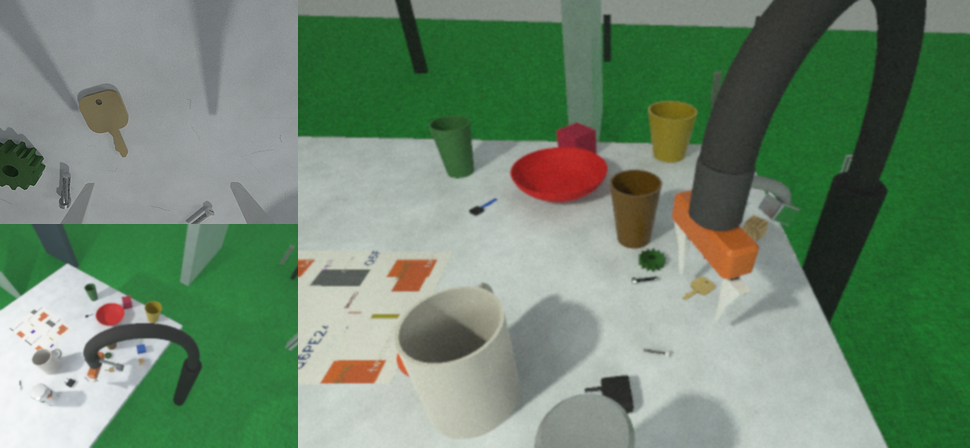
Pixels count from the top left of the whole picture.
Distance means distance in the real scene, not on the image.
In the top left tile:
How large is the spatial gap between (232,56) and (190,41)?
0.084 ft

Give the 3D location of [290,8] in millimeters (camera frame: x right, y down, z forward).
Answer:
(71, -51, 100)

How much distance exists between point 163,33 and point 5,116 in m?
0.11

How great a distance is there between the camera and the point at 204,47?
0.358 ft

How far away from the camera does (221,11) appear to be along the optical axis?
3.97 inches

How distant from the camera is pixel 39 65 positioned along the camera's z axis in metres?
0.11

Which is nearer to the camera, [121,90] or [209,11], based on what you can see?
[209,11]

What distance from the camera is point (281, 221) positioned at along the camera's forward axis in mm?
180

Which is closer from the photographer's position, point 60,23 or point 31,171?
point 60,23

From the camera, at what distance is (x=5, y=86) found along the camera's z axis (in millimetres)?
120

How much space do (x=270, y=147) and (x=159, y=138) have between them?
0.08 meters

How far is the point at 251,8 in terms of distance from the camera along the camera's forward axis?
10.0cm

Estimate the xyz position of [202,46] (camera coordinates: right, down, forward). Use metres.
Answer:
(0.029, -0.035, 0.109)

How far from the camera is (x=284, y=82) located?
0.12 meters

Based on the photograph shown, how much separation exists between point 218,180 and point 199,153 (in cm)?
3.2

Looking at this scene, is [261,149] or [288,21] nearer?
[288,21]

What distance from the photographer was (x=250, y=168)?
0.15m
